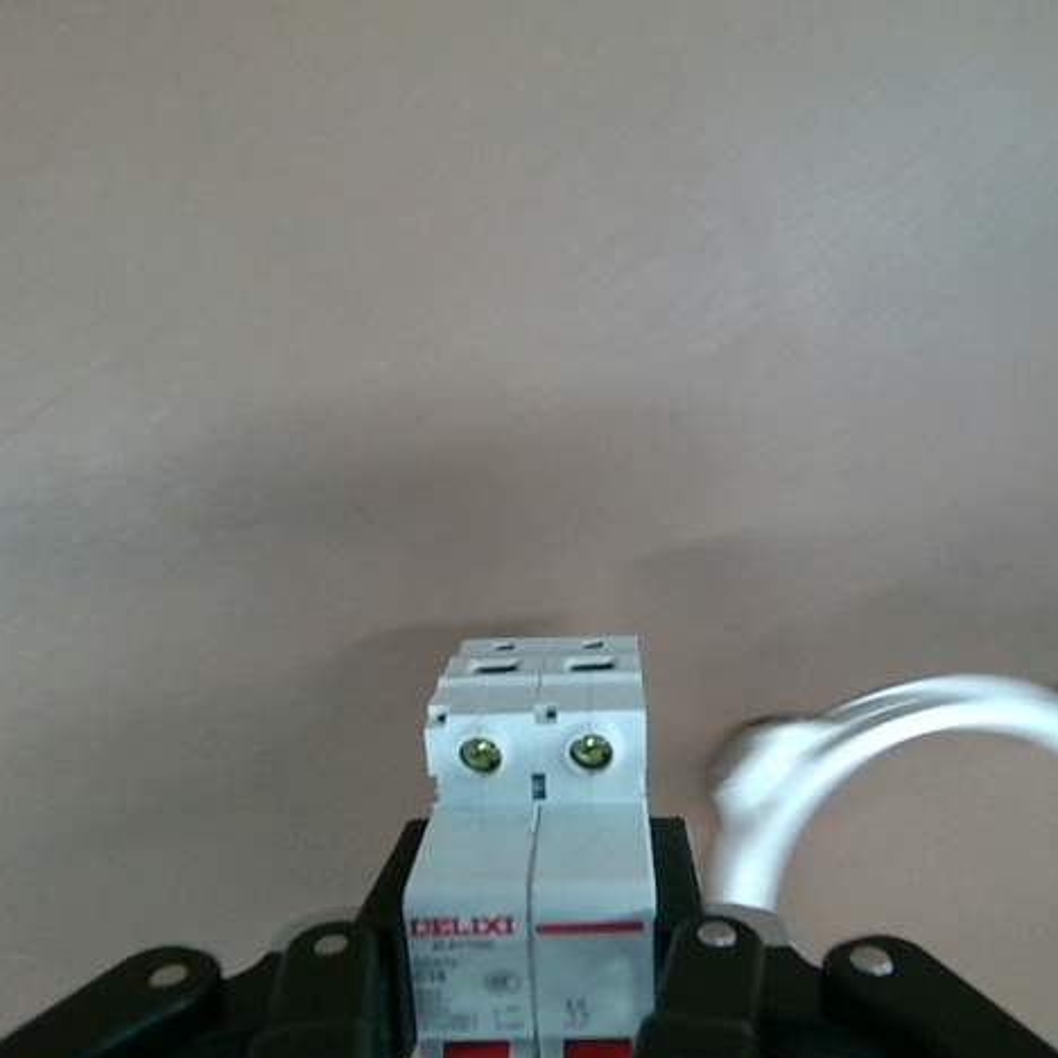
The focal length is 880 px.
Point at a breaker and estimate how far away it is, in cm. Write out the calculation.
Position in the image: (530, 887)
Edges: (417, 860), (652, 860)
Size in pixels = 652 - 417 = 235 px
Physical size ≈ 3.5 cm
Depth = focal length × physical size / size in pixels = 880 × 3.5 / 235 = 13.1 cm
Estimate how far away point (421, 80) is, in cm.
20.7
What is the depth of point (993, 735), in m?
0.242
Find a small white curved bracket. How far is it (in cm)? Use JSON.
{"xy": [785, 767], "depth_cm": 23.0}
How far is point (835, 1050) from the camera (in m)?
0.103
